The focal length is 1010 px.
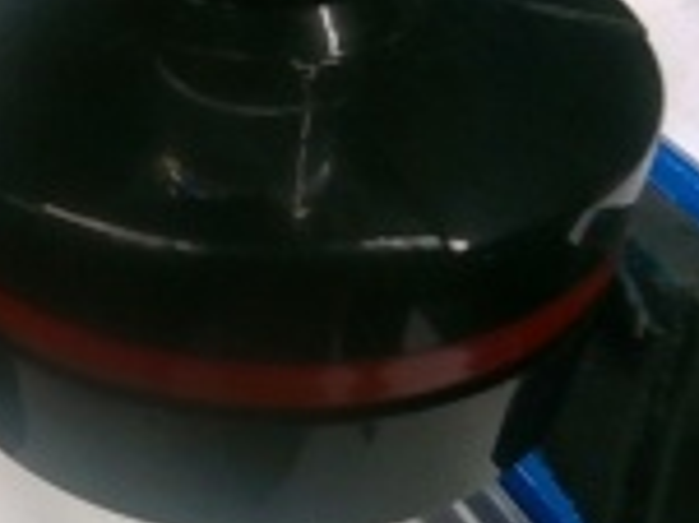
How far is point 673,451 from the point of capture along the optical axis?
8.0 cm

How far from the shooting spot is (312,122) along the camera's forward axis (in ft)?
0.220

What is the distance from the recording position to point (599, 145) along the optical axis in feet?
0.229

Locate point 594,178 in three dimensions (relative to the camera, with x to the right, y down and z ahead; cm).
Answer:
(1.5, -0.5, 6.8)

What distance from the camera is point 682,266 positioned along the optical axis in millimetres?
82

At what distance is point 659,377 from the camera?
80 mm

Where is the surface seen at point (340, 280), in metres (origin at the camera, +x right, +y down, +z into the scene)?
(-0.001, 0.001, 0.061)

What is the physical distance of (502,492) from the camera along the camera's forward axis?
6.63 inches

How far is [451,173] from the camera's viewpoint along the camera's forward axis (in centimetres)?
6.6

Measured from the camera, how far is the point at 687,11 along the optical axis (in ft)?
0.946

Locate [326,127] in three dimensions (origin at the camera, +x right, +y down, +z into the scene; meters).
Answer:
(-0.002, -0.009, 0.067)

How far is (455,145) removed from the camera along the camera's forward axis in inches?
2.66
